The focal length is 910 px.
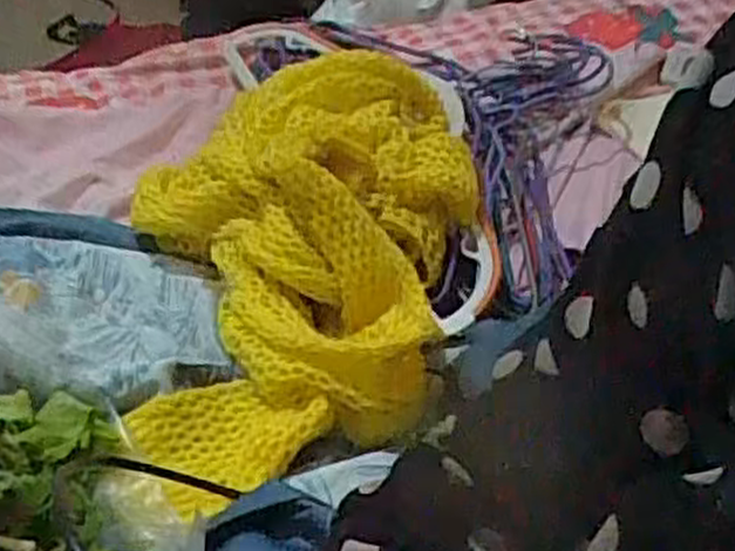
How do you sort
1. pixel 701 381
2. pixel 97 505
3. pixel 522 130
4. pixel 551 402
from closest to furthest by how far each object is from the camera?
pixel 701 381 < pixel 551 402 < pixel 97 505 < pixel 522 130

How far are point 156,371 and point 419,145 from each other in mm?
245

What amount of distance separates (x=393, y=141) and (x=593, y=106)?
237 millimetres

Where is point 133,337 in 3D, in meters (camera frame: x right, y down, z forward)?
(-0.141, 0.037, 0.544)

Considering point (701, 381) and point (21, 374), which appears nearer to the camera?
point (701, 381)

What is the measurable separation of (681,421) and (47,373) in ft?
1.20

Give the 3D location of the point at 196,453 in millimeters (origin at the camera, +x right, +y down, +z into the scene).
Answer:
(-93, 96, 490)

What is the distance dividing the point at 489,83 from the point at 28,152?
1.256 feet

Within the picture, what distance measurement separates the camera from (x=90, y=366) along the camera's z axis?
1.678ft

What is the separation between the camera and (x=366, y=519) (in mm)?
282

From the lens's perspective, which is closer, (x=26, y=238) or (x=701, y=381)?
(x=701, y=381)

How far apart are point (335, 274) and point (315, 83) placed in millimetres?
163

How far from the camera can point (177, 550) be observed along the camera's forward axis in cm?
41.2

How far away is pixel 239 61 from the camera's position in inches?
33.50

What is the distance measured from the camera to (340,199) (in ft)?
1.85

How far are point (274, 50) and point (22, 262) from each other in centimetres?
35.1

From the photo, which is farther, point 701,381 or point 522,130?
point 522,130

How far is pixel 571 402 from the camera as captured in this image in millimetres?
257

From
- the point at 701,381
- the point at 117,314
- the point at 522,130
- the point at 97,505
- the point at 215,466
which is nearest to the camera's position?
the point at 701,381

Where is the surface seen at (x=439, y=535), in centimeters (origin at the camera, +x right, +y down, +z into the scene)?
(2.2, 7.9, 27.8)

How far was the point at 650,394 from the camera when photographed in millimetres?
237

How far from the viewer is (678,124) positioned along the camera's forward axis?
0.782 ft

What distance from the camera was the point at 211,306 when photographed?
57.4 cm
